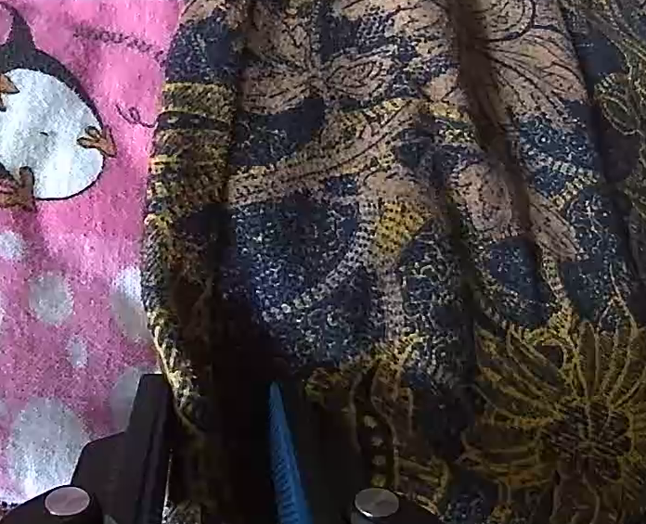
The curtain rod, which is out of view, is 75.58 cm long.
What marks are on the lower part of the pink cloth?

Pale round spots

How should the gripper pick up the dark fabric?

Pinch a fold gently and lift slowly

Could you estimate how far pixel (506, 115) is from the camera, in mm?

176 mm.

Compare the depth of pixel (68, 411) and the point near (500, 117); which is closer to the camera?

Pixel (68, 411).

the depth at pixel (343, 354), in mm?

136 mm.

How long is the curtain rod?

The curtain rod is 75.58 cm long.

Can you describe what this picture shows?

A gripper is reaching toward a folded dark cloth with blue, tan and yellow floral designs, beside a pink cloth with a penguin on it.

